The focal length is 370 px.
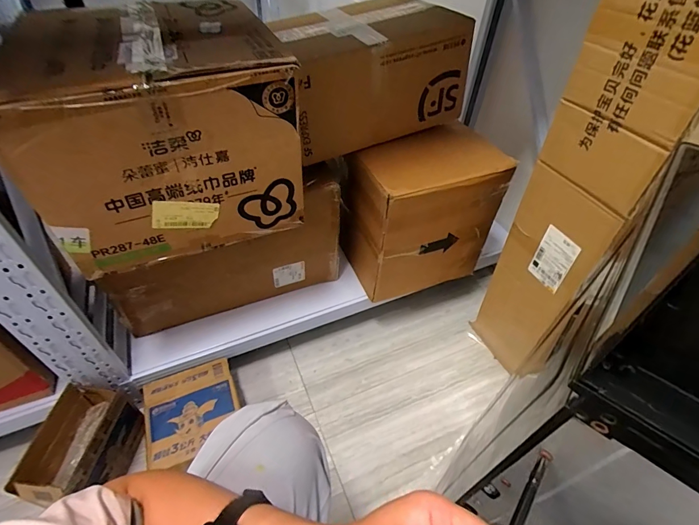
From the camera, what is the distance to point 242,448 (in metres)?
0.414

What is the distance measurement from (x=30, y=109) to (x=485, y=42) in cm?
112.1

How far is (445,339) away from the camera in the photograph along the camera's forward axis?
1.075m

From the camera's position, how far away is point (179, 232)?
0.596 m

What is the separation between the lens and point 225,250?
2.620 ft

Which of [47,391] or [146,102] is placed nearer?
[146,102]

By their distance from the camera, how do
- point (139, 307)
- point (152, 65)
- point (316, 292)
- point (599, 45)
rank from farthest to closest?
point (316, 292) > point (139, 307) > point (599, 45) > point (152, 65)

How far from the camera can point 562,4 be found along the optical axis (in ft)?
2.972

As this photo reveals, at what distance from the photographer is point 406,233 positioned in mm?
804

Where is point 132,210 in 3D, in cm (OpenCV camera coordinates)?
(-32.8, -7.8, 53.2)

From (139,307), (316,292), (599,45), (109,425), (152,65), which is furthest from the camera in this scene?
(316,292)

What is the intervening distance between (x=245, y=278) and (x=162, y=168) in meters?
0.423

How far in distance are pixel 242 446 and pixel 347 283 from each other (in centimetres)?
62.4

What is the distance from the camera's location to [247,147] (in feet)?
1.786

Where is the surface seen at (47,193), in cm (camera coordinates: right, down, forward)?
(-47.3, -10.9, 54.5)

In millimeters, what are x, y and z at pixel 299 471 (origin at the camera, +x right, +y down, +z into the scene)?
(-56, 230, 410)

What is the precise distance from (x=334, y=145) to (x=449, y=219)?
0.302 meters

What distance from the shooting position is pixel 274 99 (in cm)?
50.6

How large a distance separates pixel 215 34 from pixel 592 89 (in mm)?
603

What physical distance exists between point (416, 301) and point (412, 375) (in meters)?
0.255

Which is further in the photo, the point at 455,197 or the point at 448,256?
the point at 448,256

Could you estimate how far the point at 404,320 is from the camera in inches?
43.76

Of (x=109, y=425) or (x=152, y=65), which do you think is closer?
(x=152, y=65)
